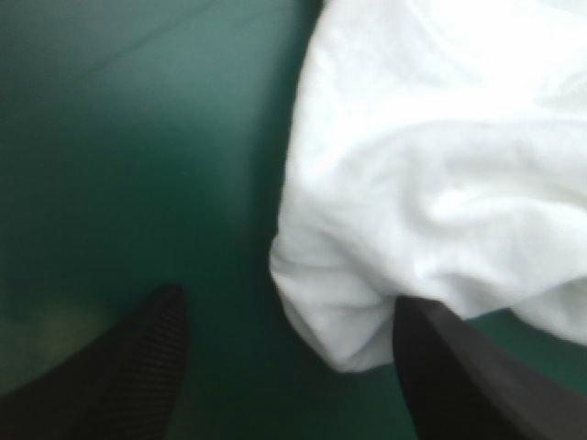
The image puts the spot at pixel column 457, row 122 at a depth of 11.3 cm.
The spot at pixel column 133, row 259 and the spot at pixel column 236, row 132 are 4.2 cm apart.
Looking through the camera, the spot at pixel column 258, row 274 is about 12.5 cm away.
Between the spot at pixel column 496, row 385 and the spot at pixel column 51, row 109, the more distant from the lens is the spot at pixel column 51, row 109.
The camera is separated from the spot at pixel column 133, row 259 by 11.8 cm.
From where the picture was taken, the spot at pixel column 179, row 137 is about 11.6 cm away.
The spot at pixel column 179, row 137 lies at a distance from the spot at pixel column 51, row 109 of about 3.0 cm.
